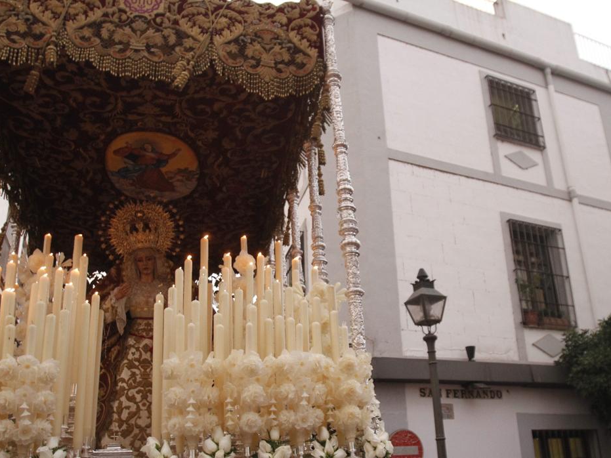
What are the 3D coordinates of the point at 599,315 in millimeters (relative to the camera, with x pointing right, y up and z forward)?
(4813, -1425, 10056)

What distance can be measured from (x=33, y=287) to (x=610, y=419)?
8.36 metres

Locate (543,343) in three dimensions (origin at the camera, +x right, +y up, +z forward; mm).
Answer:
(3650, -1757, 9463)

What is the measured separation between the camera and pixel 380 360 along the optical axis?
26.5ft

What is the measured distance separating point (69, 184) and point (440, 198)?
5760 millimetres

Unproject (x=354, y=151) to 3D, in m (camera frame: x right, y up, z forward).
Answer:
(0.74, 1.16, 9.43)

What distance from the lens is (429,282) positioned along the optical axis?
6116 millimetres

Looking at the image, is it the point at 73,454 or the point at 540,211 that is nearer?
the point at 73,454

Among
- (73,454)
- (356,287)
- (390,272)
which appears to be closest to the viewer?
(73,454)

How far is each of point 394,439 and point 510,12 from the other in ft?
28.0

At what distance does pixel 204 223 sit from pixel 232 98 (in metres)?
1.88

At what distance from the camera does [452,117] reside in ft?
34.4

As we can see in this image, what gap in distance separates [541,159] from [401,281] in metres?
4.18

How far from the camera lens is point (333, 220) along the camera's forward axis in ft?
29.9

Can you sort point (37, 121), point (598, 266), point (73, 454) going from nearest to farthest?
point (73, 454) < point (37, 121) < point (598, 266)

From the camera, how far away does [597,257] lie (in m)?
10.6

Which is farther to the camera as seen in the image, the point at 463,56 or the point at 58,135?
the point at 463,56

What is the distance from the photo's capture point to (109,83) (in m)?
4.74

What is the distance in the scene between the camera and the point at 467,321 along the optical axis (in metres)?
9.09

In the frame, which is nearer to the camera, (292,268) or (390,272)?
(292,268)

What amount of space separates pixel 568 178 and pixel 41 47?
9475 mm

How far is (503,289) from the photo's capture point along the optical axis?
953 cm

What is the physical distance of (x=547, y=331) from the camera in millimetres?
9605
